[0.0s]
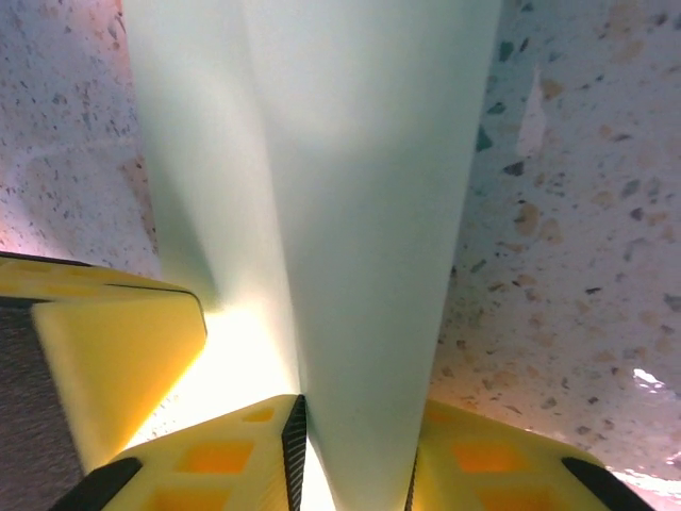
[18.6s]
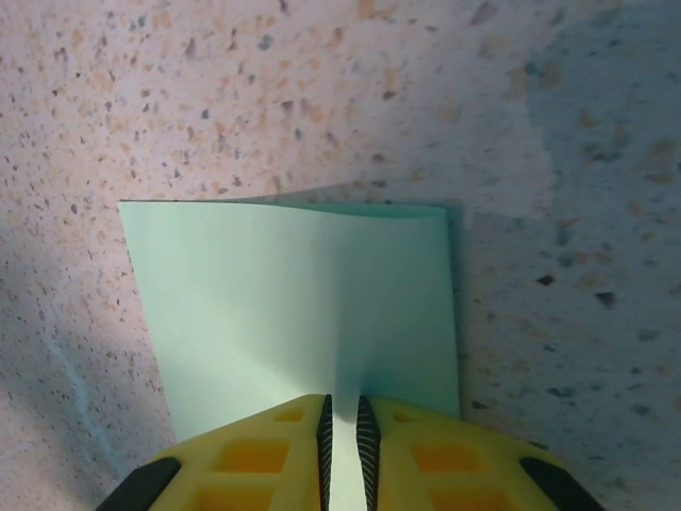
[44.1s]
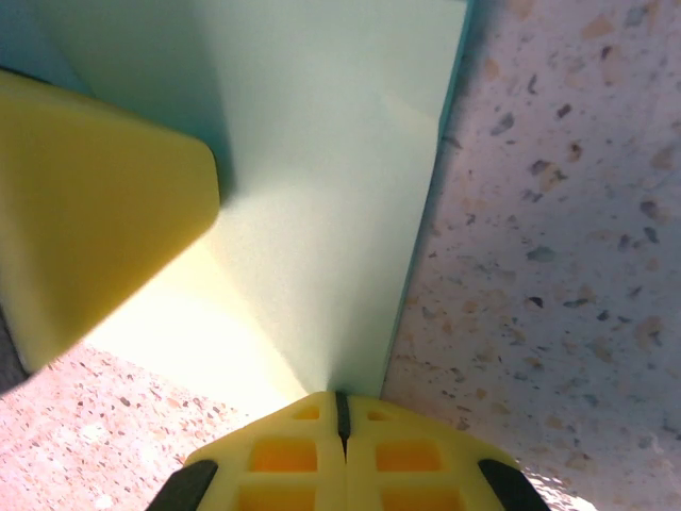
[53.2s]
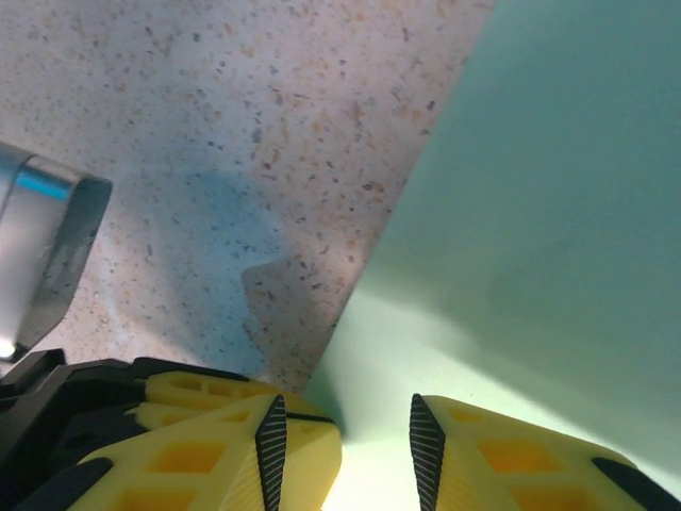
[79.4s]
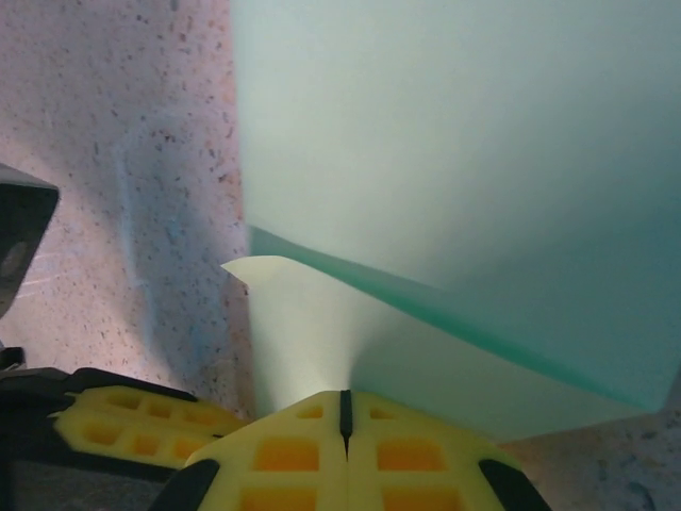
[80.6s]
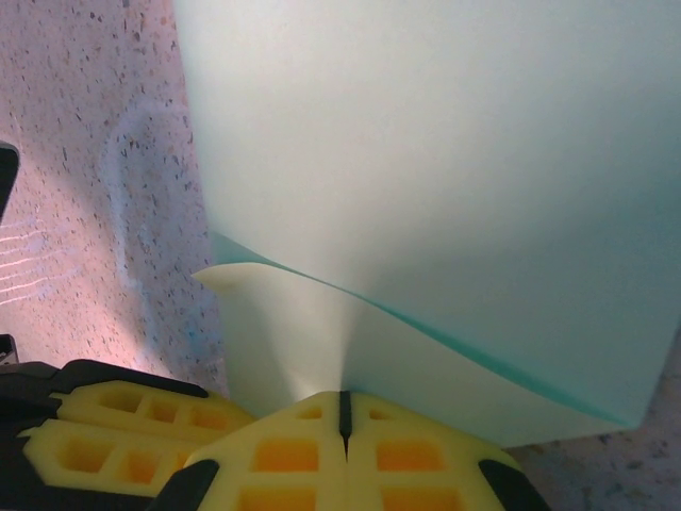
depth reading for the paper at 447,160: 6.4 cm
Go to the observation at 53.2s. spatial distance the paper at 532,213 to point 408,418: 7.3 cm
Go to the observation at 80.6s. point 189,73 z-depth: 10.0 cm
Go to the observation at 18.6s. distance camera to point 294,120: 7.9 cm
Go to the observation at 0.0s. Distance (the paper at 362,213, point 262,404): 4.3 cm
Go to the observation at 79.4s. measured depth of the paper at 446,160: 7.5 cm
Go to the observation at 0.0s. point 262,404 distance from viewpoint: 8.3 cm
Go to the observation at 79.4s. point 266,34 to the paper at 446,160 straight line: 5.5 cm
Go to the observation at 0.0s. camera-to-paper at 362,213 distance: 7.7 cm
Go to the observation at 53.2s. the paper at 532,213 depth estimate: 9.3 cm
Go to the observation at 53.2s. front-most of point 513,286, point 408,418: Point 513,286
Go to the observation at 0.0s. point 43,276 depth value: 9.5 cm
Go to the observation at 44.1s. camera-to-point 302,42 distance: 6.4 cm
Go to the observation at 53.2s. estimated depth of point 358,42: 10.5 cm
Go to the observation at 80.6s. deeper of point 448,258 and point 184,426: Point 184,426
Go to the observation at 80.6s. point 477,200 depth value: 6.2 cm
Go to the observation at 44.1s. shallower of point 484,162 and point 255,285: Point 484,162
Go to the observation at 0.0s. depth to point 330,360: 9.0 cm
